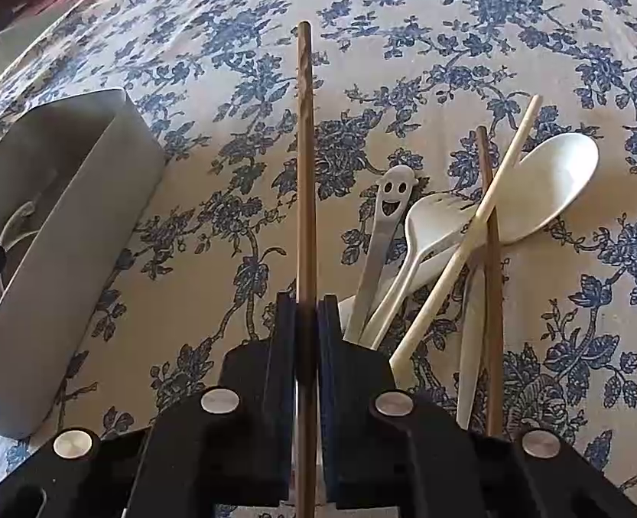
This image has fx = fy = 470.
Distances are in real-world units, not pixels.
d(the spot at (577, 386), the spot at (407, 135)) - 15.4 cm.
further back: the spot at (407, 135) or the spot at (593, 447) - The spot at (407, 135).
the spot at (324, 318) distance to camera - 11.3 cm.
